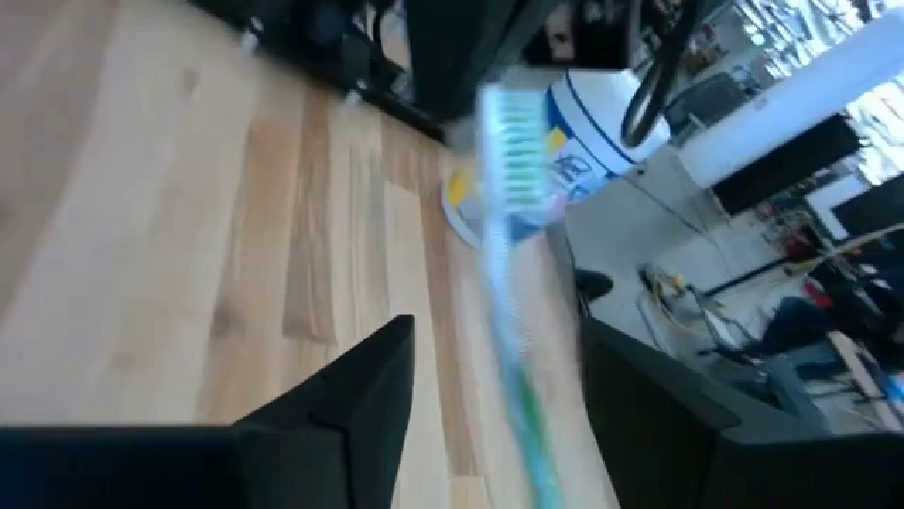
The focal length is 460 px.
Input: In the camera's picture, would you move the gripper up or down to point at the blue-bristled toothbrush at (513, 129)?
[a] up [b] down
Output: a
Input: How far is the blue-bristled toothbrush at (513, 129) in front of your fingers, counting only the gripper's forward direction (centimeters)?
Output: 1.5 centimeters
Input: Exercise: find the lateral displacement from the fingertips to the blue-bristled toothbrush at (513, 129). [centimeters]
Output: right 0.4 centimeters
